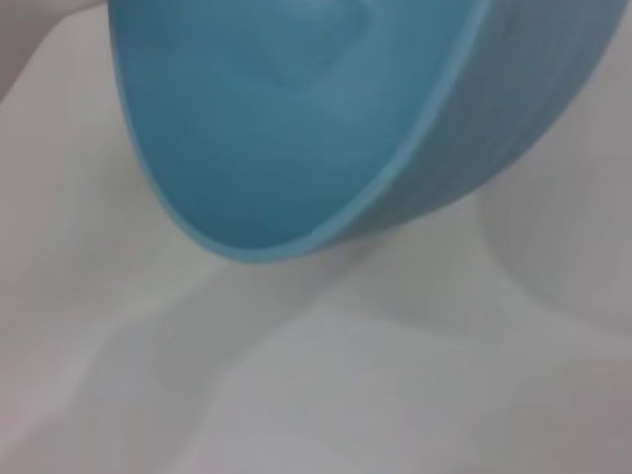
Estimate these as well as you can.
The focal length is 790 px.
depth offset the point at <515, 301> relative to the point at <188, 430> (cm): -7
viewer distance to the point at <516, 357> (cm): 32
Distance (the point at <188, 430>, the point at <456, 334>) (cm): 15
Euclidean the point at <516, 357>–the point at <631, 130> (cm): 11
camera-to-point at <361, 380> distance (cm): 35
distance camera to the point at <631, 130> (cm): 34
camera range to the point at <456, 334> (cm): 34
